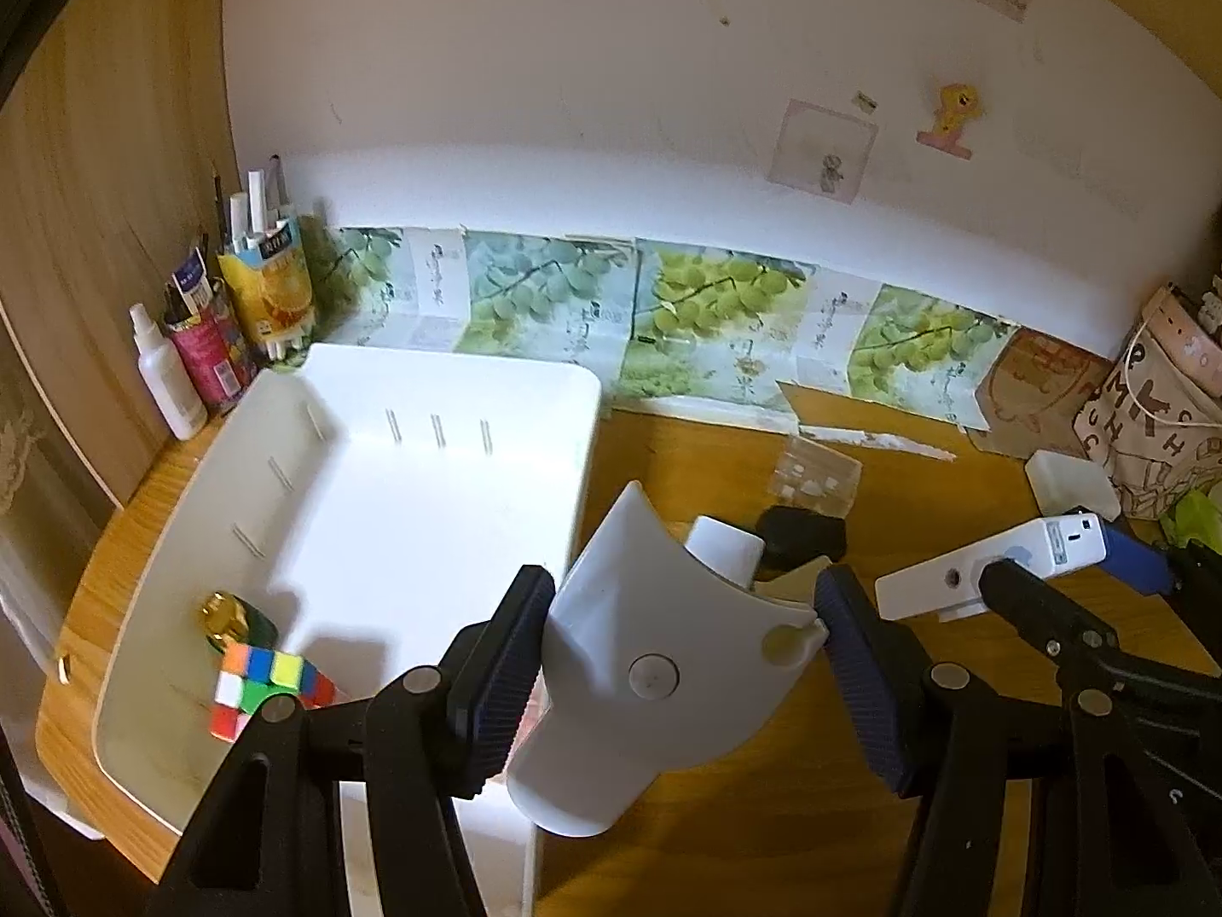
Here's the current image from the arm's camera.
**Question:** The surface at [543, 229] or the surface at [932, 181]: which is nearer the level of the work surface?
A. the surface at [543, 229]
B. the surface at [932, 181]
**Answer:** A.

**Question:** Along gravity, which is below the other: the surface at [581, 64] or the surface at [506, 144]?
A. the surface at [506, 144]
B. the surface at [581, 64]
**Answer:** A.

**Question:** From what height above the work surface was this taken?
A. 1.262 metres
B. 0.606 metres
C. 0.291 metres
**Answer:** C.

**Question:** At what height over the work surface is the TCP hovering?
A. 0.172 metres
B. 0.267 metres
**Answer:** A.

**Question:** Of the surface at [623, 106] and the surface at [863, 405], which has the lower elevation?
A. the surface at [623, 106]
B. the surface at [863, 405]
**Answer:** B.

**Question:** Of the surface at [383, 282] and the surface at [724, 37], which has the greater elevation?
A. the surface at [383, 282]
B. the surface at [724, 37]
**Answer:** B.

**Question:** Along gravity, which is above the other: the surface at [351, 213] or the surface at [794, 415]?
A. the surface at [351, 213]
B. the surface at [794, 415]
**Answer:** A.

